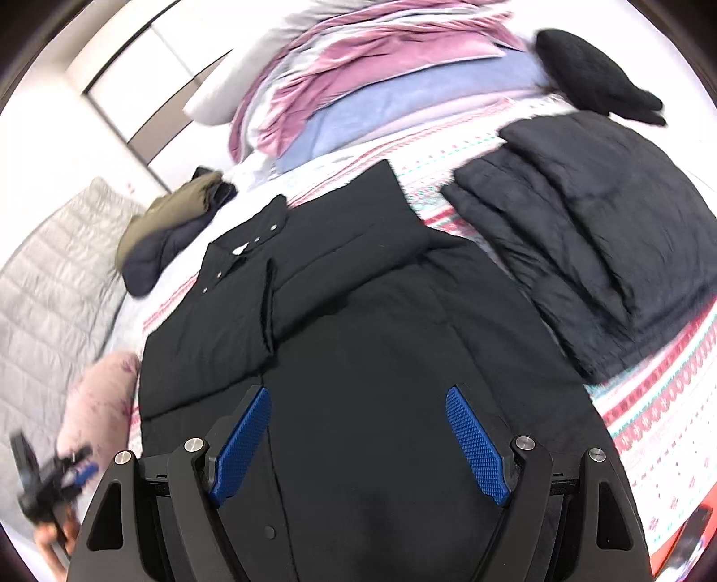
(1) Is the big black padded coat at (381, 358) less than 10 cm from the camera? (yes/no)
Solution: no
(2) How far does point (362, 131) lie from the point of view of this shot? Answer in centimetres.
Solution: around 56.1 cm
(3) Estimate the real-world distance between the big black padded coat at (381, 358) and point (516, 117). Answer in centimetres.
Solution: around 60.1 cm
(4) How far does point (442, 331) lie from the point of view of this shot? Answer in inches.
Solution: around 9.3 in
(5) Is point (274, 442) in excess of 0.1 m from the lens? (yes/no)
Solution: yes
